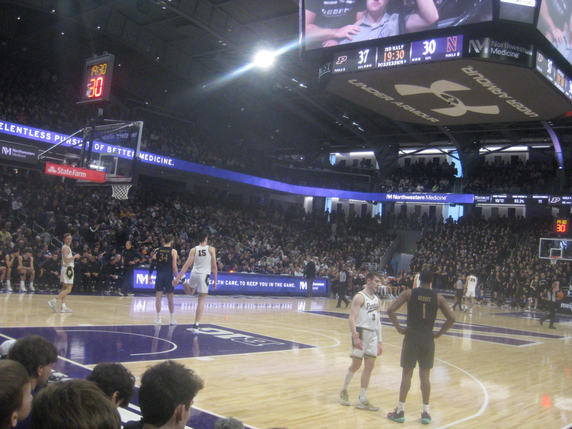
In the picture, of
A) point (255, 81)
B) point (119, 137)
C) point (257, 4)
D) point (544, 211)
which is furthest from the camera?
point (544, 211)

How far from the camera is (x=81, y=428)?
5.02 feet

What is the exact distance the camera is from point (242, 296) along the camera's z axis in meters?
19.9

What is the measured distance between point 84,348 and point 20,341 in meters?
4.77

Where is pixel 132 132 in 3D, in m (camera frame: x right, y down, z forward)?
(-4.89, -2.61, 15.80)

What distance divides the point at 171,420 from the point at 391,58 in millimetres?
12611

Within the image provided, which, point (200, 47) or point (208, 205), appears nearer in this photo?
point (200, 47)

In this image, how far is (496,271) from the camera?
29.1m

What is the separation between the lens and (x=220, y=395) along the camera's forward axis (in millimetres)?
5559

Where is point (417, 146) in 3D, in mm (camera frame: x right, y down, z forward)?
(10501, -5462, 39562)

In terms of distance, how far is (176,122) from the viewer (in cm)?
3319

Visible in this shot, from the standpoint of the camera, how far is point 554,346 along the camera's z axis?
12719 mm

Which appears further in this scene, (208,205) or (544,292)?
(208,205)

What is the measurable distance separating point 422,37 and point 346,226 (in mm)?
26461

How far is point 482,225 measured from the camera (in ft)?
112

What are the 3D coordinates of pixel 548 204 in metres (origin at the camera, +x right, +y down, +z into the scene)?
(16.27, -0.61, 30.75)

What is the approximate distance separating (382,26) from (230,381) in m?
10.4

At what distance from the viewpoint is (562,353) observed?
11.5 meters

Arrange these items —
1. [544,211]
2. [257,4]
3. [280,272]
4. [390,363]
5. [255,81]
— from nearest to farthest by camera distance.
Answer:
[390,363] < [257,4] < [280,272] < [255,81] < [544,211]

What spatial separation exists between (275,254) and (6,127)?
13804mm

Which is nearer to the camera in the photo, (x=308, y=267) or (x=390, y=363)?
(x=390, y=363)

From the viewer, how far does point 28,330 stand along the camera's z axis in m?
7.95

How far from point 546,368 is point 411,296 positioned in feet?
17.0
